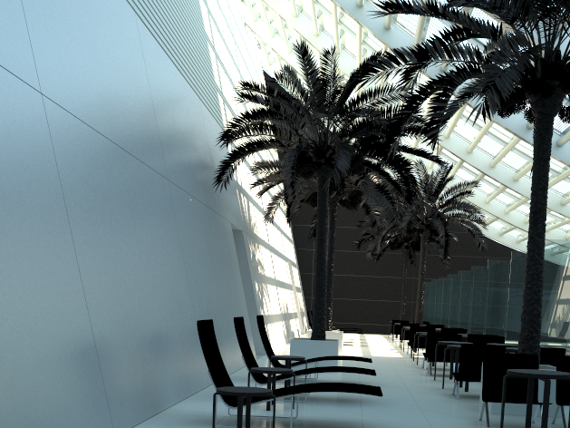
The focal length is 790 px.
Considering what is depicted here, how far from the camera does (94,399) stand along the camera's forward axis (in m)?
7.31

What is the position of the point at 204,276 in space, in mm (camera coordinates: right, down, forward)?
(-1430, 1098, 14278)

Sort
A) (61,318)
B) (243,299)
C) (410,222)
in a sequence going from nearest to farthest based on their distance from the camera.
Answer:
(61,318) → (243,299) → (410,222)

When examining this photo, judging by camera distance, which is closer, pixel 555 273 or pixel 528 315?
pixel 528 315

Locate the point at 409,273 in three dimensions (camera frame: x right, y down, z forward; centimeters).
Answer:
(642, 299, 4118)

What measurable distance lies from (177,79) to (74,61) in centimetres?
657

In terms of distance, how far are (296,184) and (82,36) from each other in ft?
38.6

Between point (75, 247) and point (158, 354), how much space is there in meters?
2.52

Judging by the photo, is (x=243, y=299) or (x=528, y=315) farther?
(x=243, y=299)

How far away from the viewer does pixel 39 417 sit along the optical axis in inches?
237

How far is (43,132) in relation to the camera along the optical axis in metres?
7.78

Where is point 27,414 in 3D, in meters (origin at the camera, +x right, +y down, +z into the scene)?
(-1.92, 1.47, 5.84)

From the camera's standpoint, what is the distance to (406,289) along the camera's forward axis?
1618 inches

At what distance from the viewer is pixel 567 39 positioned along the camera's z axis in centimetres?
1688

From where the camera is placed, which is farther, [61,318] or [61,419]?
[61,318]

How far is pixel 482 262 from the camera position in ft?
134

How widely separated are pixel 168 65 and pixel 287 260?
2031 centimetres

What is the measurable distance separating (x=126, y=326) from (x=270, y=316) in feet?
49.1

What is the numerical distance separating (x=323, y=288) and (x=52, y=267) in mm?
10243

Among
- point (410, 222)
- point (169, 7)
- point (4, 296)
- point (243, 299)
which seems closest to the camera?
point (4, 296)

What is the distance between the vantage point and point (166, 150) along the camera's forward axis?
13.4 m

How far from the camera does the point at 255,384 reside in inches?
514

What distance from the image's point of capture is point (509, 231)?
3837cm
